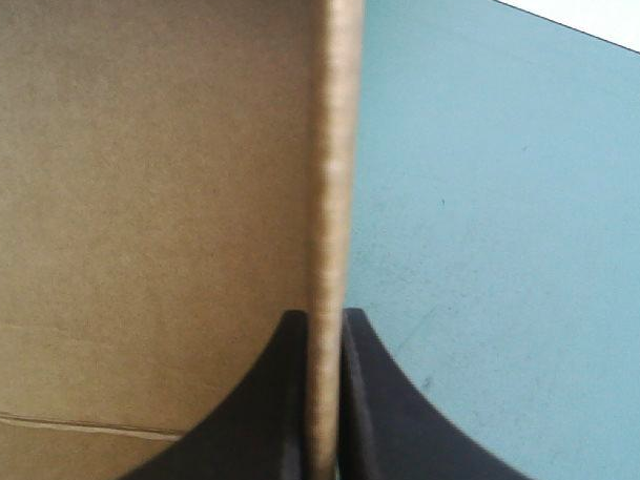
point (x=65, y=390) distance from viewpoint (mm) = 182
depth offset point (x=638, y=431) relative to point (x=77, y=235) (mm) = 219
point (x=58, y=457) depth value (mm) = 184
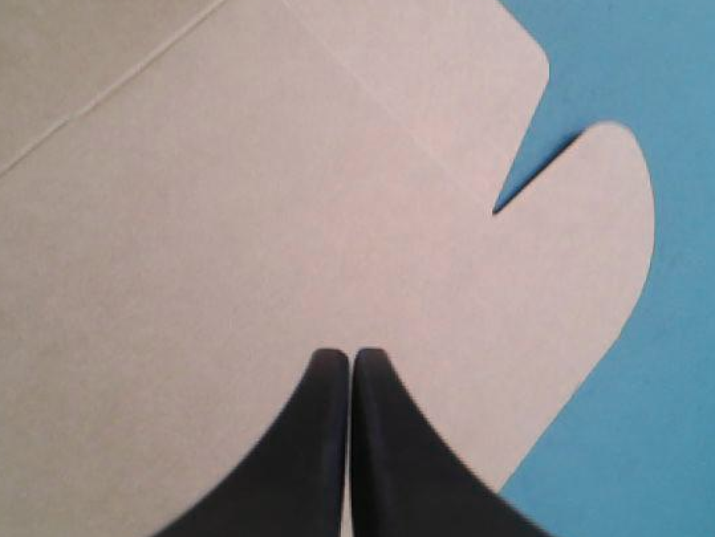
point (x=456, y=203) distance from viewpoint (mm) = 353
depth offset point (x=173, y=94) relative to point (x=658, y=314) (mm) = -66
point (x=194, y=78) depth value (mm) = 319
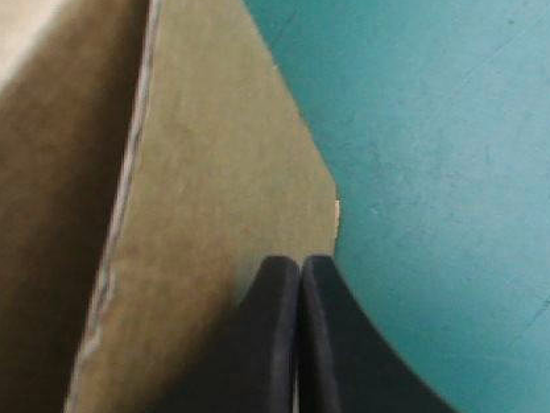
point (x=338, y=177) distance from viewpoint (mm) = 256
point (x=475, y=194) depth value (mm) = 242
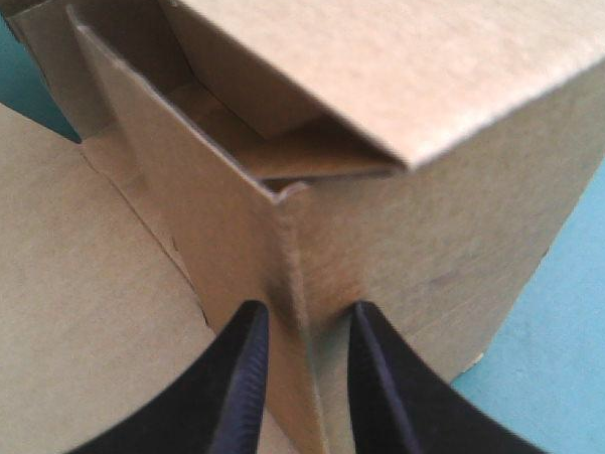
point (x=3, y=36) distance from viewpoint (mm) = 429
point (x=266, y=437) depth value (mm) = 240
